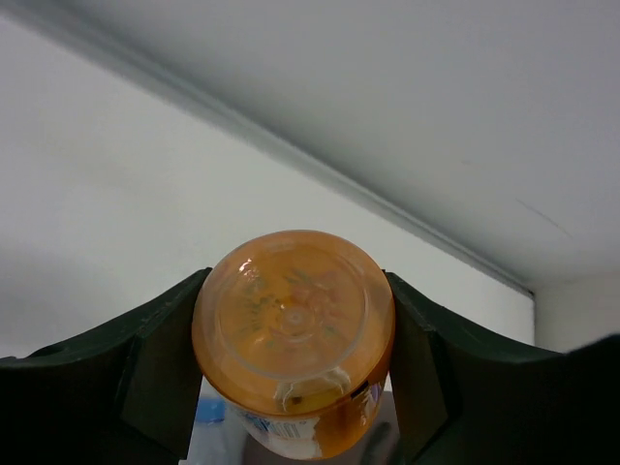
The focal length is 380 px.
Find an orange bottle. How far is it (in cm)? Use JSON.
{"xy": [294, 324], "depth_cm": 11.8}
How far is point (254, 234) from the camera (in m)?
0.49
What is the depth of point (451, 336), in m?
0.08
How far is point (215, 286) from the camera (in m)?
0.12
